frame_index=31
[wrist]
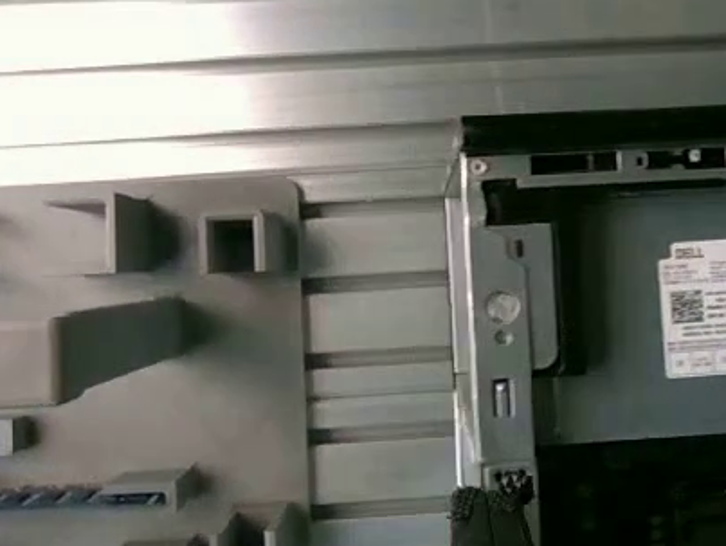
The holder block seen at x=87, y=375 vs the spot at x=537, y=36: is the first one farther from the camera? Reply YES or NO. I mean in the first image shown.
NO.
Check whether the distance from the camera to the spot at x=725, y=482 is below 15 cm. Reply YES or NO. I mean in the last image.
NO.
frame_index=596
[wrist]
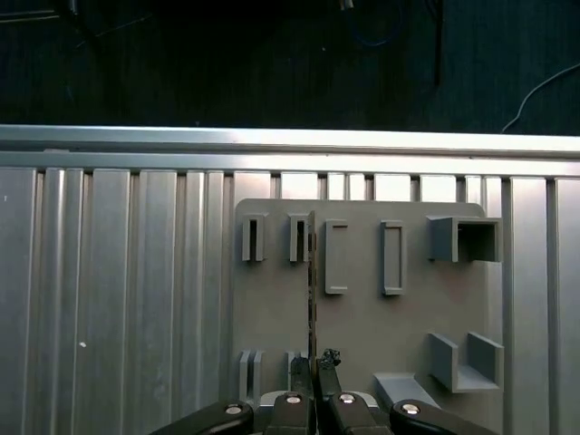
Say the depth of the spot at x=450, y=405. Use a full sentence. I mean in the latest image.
The camera is separated from the spot at x=450, y=405 by 29.4 cm.
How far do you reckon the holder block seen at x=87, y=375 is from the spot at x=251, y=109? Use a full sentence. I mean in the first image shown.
In the real scene, the holder block seen at x=87, y=375 and the spot at x=251, y=109 are separated by 17.4 cm, point to point.
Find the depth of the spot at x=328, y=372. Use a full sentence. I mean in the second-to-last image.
The distance from the camera to the spot at x=328, y=372 is 38.4 cm.
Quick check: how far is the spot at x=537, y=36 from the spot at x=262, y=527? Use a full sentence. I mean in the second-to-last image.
The spot at x=537, y=36 and the spot at x=262, y=527 are 29.3 cm apart.
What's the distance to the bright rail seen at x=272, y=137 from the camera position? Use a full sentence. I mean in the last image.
The depth at the bright rail seen at x=272, y=137 is 30.1 cm.
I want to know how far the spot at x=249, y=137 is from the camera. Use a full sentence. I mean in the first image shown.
In camera coordinates, the spot at x=249, y=137 has a depth of 38.4 cm.
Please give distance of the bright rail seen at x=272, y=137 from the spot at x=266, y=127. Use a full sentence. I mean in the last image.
In the real scene, the bright rail seen at x=272, y=137 and the spot at x=266, y=127 are separated by 87.4 cm, point to point.
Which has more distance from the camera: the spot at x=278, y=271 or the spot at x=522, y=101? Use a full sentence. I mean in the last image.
Between the spot at x=522, y=101 and the spot at x=278, y=271, the greater distance from the camera belongs to the spot at x=522, y=101.
